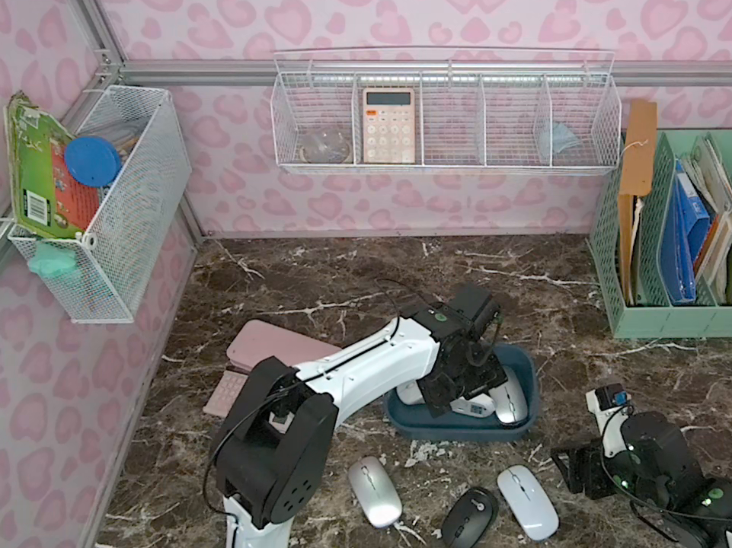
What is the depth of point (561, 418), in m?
0.955
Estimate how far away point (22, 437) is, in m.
0.774
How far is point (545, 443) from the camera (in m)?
0.931
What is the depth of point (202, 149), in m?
1.111
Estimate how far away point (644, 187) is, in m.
0.819
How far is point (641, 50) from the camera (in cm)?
96.5
